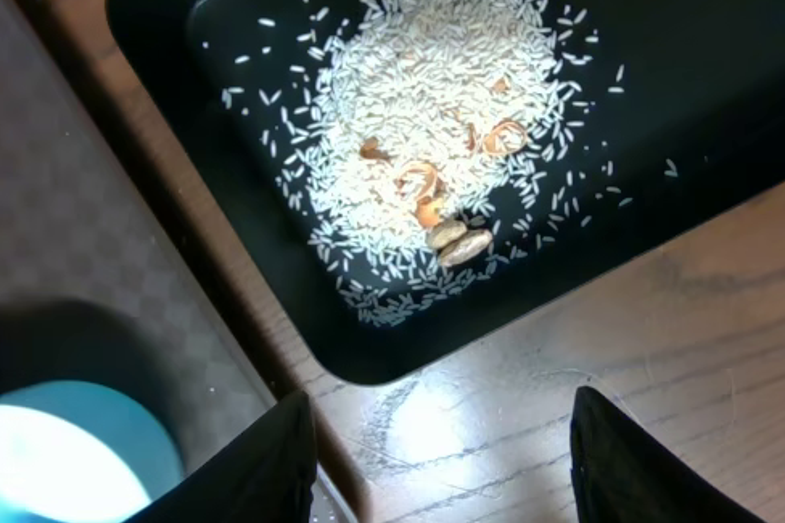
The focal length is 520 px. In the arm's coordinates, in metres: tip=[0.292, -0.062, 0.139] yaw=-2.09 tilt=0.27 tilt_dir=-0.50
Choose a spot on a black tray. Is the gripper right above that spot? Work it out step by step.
Black tray: at (756, 94)
Going straight down, the gripper lands at: (435, 267)
Error right in the image ≈ 0.139 m
Error up in the image ≈ 0.079 m
Image right, in the arm's axes = (cos(yaw), sin(yaw)) = (cos(-2.09), sin(-2.09)) = (-0.496, -0.868)
Image up, in the arm's axes = (-sin(yaw), cos(yaw)) = (0.868, -0.496)
Move = error right * image right + error up * image up = 0.139 * (-0.496, -0.868) + 0.079 * (0.868, -0.496) = (0.000, -0.160) m
Goal = tip + move = (0.292, -0.062) + (0.000, -0.160) = (0.292, -0.222) m
Length of the move = sqrt(0.000^2 + (-0.160)^2) = 0.160 m
Lined up (within 0.02 m)? 0.160 >= 0.02, so no
